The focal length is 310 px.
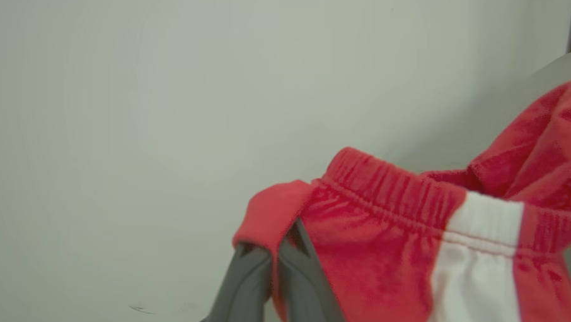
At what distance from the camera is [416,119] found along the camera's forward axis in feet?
3.45

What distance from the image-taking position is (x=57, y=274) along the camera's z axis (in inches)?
22.35

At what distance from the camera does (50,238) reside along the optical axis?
55.1 cm

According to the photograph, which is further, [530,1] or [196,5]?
[530,1]

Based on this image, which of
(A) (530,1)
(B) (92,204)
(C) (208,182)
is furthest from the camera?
(A) (530,1)

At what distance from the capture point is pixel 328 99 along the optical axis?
83.1 cm

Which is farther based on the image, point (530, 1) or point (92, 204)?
point (530, 1)

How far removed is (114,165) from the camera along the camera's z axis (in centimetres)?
59.0

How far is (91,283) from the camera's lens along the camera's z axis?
1.987 ft

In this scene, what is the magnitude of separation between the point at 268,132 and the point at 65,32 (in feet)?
1.42

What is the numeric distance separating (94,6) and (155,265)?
1.723ft

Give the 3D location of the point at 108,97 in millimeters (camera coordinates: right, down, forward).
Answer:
(-326, -117, 563)

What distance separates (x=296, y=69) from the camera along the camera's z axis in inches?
29.79

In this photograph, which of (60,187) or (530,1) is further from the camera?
(530,1)

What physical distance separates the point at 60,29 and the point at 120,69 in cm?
10.4

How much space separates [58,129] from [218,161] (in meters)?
0.31

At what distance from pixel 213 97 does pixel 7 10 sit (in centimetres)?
35.8

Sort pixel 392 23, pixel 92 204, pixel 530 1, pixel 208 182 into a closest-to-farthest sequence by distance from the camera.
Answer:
1. pixel 92 204
2. pixel 208 182
3. pixel 392 23
4. pixel 530 1

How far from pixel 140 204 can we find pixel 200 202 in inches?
5.17

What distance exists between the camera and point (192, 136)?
0.66 meters

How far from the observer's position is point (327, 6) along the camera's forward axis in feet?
2.49

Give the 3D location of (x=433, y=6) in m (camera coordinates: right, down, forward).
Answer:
(0.447, -0.466, 0.958)

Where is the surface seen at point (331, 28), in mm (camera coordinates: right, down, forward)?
(112, -325, 780)
